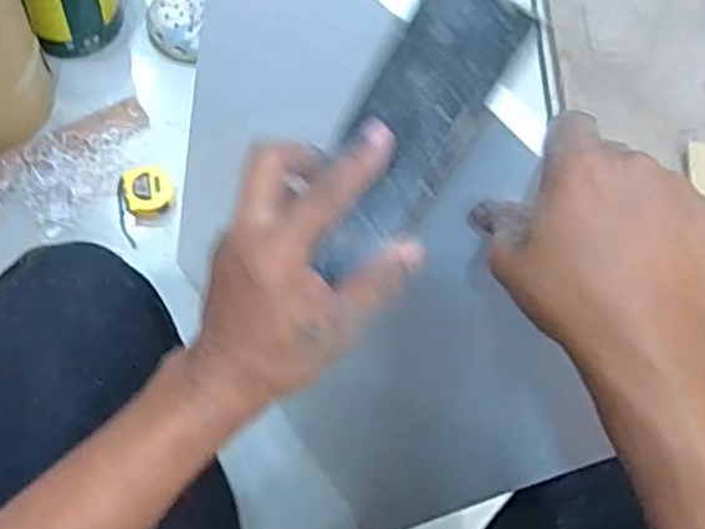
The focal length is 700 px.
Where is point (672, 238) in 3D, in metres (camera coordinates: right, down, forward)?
(0.134, -0.013, 0.330)

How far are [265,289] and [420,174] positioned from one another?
98mm

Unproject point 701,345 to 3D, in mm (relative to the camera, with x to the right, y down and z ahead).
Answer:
(141, 31, 323)

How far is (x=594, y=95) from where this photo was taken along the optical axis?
1133mm

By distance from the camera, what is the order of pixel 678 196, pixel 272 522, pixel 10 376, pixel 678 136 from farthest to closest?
pixel 678 136, pixel 272 522, pixel 10 376, pixel 678 196

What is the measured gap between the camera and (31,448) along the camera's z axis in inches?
17.40

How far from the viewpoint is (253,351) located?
14.19 inches

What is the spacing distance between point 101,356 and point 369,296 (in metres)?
0.19

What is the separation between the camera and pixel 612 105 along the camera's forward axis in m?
1.13

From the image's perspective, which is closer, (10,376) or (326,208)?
(326,208)

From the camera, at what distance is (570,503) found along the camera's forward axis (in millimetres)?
523

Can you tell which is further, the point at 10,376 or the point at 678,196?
the point at 10,376

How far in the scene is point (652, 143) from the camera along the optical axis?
44.20 inches

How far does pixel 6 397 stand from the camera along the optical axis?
0.45m

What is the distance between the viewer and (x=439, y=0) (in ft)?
1.13

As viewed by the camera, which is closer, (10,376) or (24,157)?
(10,376)

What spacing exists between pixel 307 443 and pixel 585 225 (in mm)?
638

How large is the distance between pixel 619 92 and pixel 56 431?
3.241 ft

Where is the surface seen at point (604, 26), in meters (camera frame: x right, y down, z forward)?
(0.397, -0.388, 1.184)

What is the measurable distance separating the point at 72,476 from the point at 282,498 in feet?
1.82

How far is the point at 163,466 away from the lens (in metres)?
0.36

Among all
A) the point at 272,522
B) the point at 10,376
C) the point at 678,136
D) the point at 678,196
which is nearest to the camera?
the point at 678,196

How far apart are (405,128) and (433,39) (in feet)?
0.15
